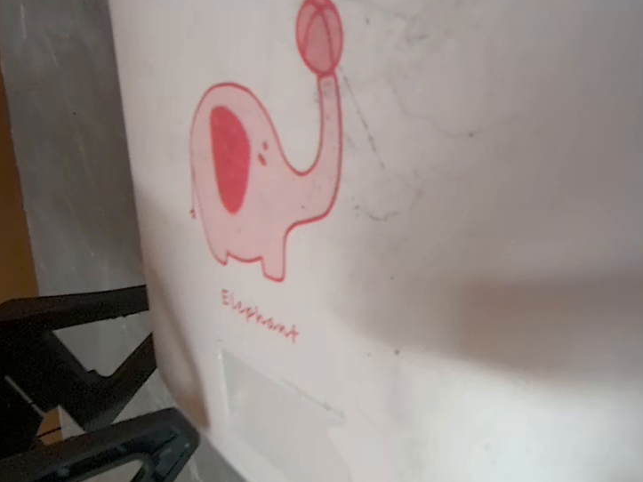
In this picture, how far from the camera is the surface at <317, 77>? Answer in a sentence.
The z-distance from the camera to the surface at <317, 77> is 134 mm.
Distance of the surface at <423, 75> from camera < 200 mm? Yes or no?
yes
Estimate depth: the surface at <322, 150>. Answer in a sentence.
From the viewpoint of this photo, the surface at <322, 150> is 139 mm away.
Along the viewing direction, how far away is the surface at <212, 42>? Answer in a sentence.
Looking through the camera, the surface at <212, 42> is about 173 mm away.
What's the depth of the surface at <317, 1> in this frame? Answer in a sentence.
The estimated depth of the surface at <317, 1> from the camera is 130 mm.
